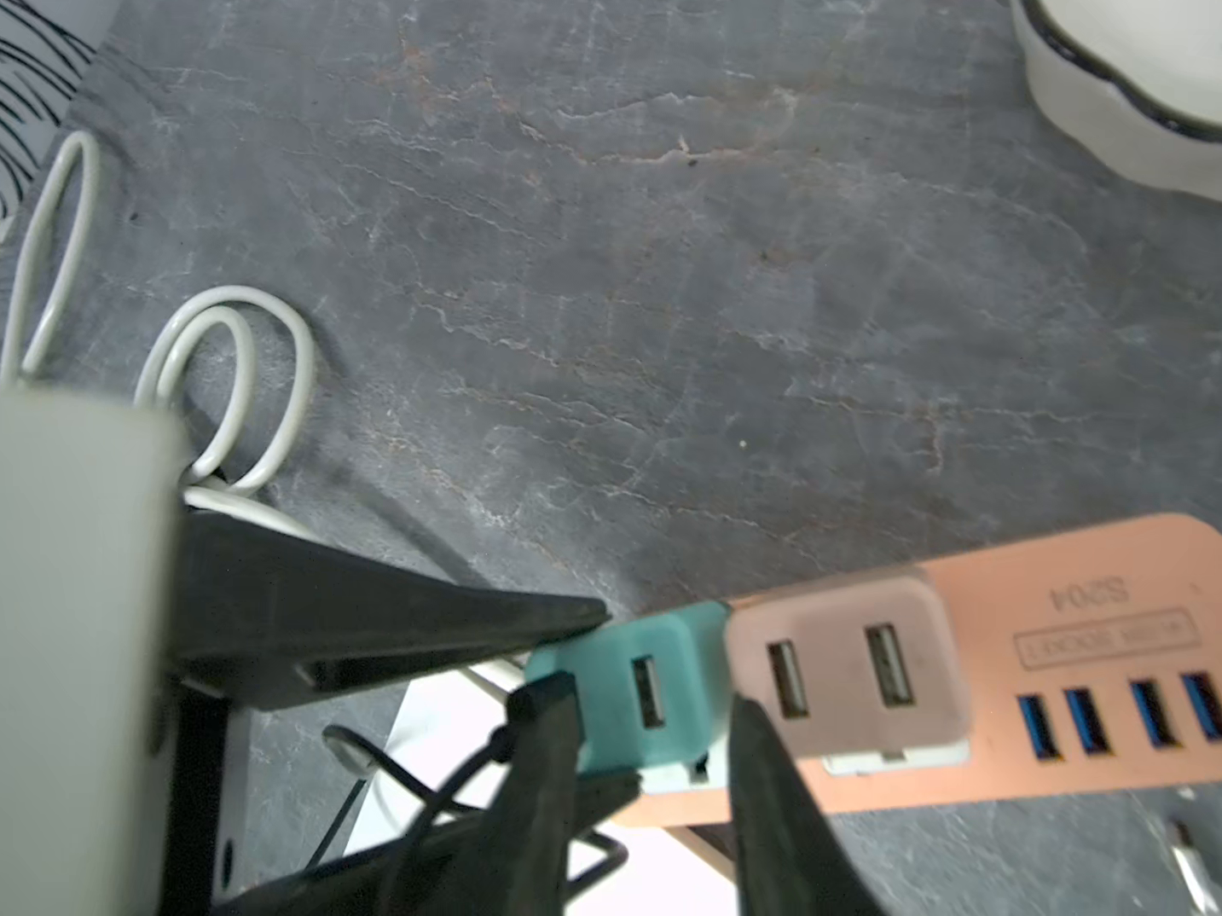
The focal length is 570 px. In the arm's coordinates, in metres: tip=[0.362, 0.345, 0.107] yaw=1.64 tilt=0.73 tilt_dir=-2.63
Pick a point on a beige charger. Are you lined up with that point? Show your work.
Beige charger: at (845, 671)
Going straight down, the gripper lands at: (688, 699)
Offset right in the picture: about 0.030 m
Offset up in the picture: about 0.008 m
Picture right, in the arm's axes = (cos(yaw), sin(yaw)) = (cos(1.64), sin(1.64)) = (-0.069, 0.998)
Picture up, in the arm's axes = (-sin(yaw), cos(yaw)) = (-0.998, -0.069)
Move = offset right * picture right + offset up * picture up = 0.030 * (-0.069, 0.998) + 0.008 * (-0.998, -0.069) = (-0.010, 0.029) m
Target = tip + move = (0.362, 0.345) + (-0.010, 0.029) = (0.352, 0.374) m
Length of the move = sqrt((-0.010)^2 + 0.029^2) = 0.031 m
Lined up (within 0.02 m)? 0.031 >= 0.02, so no
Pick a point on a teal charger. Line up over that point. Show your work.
Teal charger: at (630, 691)
Going straight down, the gripper lands at: (688, 699)
Offset right in the picture: about -0.012 m
Offset up in the picture: about 0.001 m
Picture right, in the arm's axes = (cos(yaw), sin(yaw)) = (cos(1.64), sin(1.64)) = (-0.069, 0.998)
Picture up, in the arm's axes = (-sin(yaw), cos(yaw)) = (-0.998, -0.069)
Move = offset right * picture right + offset up * picture up = -0.012 * (-0.069, 0.998) + 0.001 * (-0.998, -0.069) = (0.000, -0.012) m
Target = tip + move = (0.362, 0.345) + (0.000, -0.012) = (0.362, 0.333) m
Length of the move = sqrt(0.000^2 + (-0.012)^2) = 0.012 m
Lined up before moving (within 0.02 m)? 0.012 < 0.02, so yes
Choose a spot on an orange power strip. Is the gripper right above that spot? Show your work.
Orange power strip: at (1091, 663)
Going straight down, the gripper lands at: (688, 699)
Offset right in the picture: about 0.078 m
Offset up in the picture: about 0.004 m
Picture right, in the arm's axes = (cos(yaw), sin(yaw)) = (cos(1.64), sin(1.64)) = (-0.069, 0.998)
Picture up, in the arm's axes = (-sin(yaw), cos(yaw)) = (-0.998, -0.069)
Move = offset right * picture right + offset up * picture up = 0.078 * (-0.069, 0.998) + 0.004 * (-0.998, -0.069) = (-0.009, 0.078) m
Target = tip + move = (0.362, 0.345) + (-0.009, 0.078) = (0.353, 0.423) m
Length of the move = sqrt((-0.009)^2 + 0.078^2) = 0.079 m
Lined up (within 0.02 m)? 0.079 >= 0.02, so no
